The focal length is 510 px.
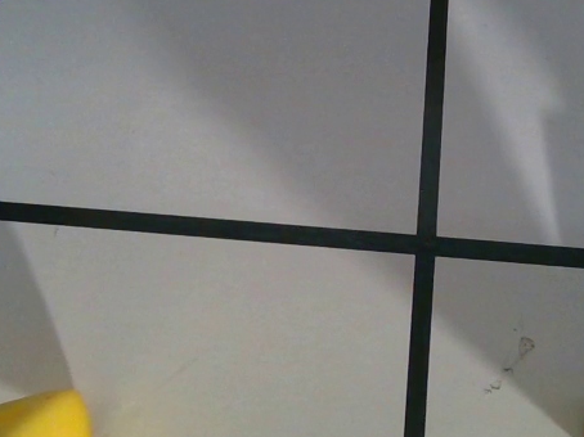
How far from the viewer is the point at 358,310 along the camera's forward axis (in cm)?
9.9

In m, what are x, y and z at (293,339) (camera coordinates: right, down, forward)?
(0.000, 0.024, 0.099)

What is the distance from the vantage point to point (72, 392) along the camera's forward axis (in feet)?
0.299

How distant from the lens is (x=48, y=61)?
4.55 inches

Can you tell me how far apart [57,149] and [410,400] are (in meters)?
0.089

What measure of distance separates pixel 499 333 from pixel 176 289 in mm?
64

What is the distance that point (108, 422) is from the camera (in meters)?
0.100

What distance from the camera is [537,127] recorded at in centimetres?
10.1

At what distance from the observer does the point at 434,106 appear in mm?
105

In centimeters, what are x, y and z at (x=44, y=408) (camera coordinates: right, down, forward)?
(-4.0, 3.1, 8.5)

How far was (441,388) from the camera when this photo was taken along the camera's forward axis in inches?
3.71

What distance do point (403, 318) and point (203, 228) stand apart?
0.044 metres

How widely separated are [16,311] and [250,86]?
6.6 cm

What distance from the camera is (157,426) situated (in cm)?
9.9

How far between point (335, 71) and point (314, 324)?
53 mm

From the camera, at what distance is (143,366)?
0.332 feet

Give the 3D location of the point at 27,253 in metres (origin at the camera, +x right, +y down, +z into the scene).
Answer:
(-0.054, 0.007, 0.108)

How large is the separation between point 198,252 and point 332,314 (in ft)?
0.097
